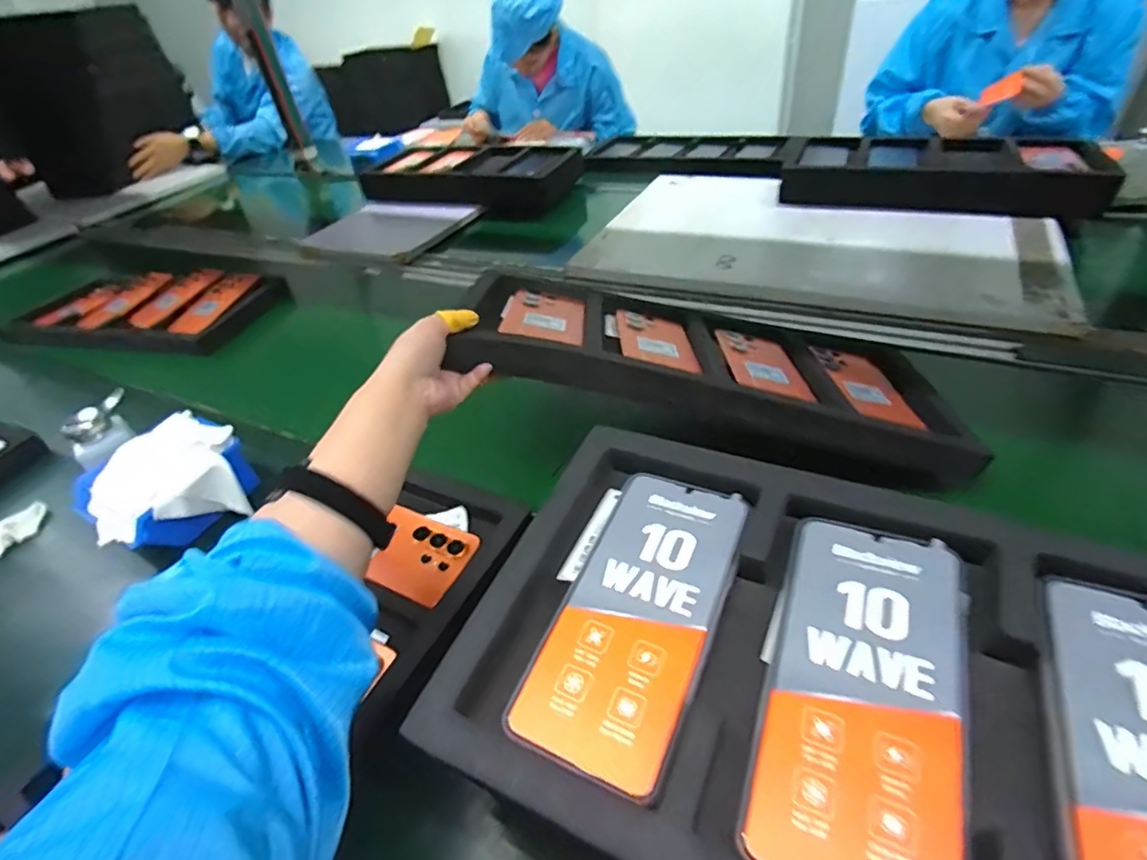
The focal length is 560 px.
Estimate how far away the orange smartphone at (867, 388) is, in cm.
58.2
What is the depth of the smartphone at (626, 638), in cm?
29.7
